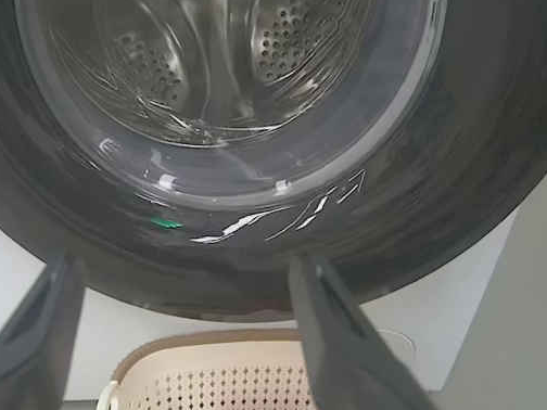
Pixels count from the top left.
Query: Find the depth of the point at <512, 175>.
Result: 47.6 cm
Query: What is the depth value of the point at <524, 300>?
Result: 94.4 cm
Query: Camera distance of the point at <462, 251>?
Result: 50.1 cm
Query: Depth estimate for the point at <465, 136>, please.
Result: 47.1 cm
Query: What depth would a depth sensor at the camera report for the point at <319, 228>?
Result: 48.8 cm
